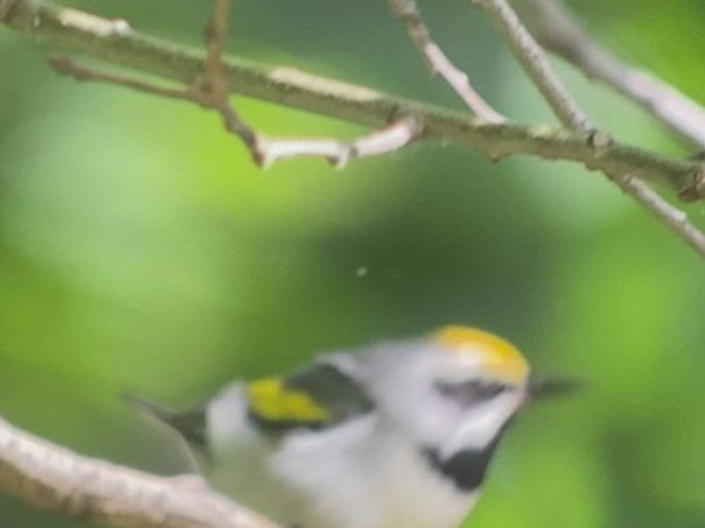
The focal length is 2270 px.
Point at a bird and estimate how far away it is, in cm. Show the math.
Location: (367, 444)
Opposite edges: (202, 472), (570, 388)
Apparent span = √((570 − 202)² + (472 − 388)²) = 377 px
Actual span ≈ 9.4 cm
Distance = focal length × actual span ÷ apparent span = 2270 × 9.4 ÷ 377 = 56.6 cm
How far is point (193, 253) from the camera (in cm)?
68.6
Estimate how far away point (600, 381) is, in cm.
71.6
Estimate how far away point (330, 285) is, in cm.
70.2
